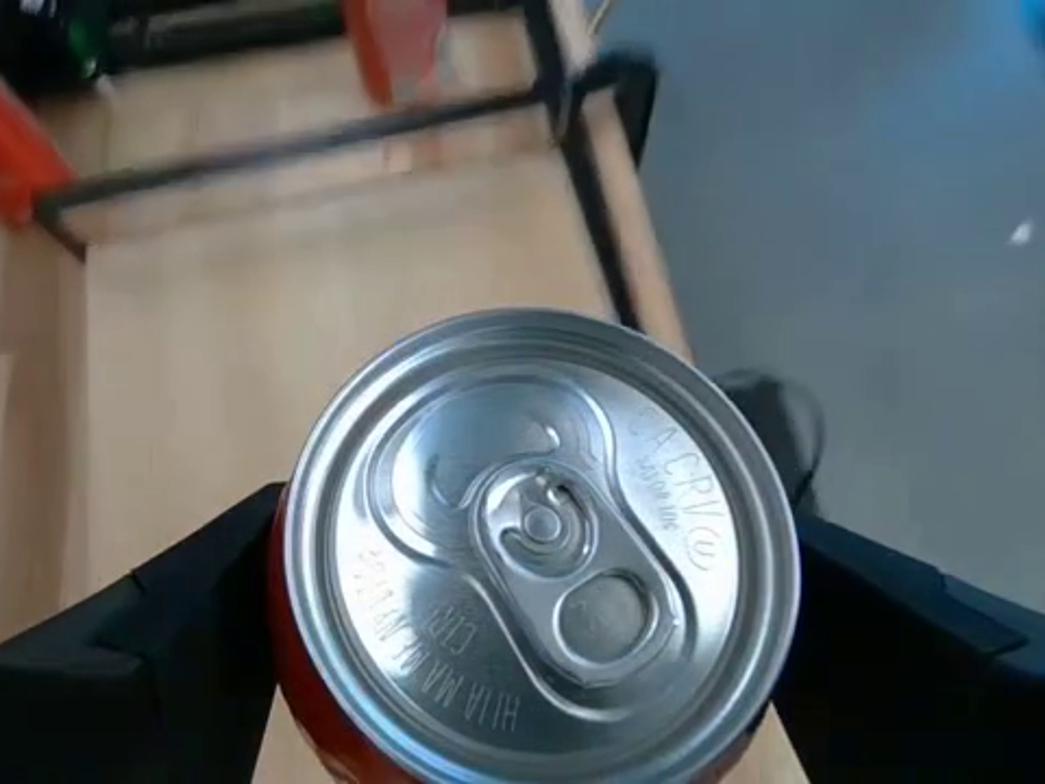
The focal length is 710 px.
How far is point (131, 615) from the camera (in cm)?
6.5
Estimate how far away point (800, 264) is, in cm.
136.4
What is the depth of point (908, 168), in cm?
142.1
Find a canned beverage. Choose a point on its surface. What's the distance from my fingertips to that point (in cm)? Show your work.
Where the fingertips would meet: pixel (526, 512), depth ≈ 10.9 cm
Canned beverage: pixel (536, 562), depth ≈ 7.8 cm
Forward = object depth − fingertip depth = 7.8 − 10.9 = -3.1 cm
Right of the fingertips ≈ -0.2 cm
Down from the fingertips ≈ 0.0 cm
Straight-line distance = √(forward² + right² + down²) = √((-3.1)² + (-0.2)² + 0.0²) = 3.1 cm
